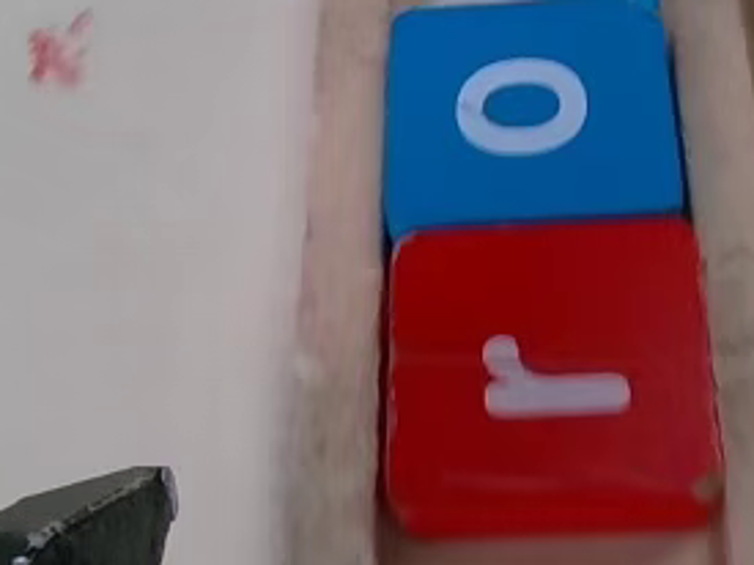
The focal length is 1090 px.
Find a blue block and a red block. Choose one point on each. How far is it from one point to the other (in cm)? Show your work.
Blue block: pixel (530, 111), depth ≈ 11.7 cm
Red block: pixel (549, 379), depth ≈ 10.3 cm
Offset across the image ≈ 3.0 cm
Depth offset = 11.7 - 10.3 = 1.4 cm
Straight-line distance = sqrt(offset across the image^2 + depth offset^2) = sqrt(3.0^2 + 1.4^2) = 3.3 cm
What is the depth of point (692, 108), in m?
0.12
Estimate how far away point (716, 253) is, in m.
0.11
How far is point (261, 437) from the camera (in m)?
0.12
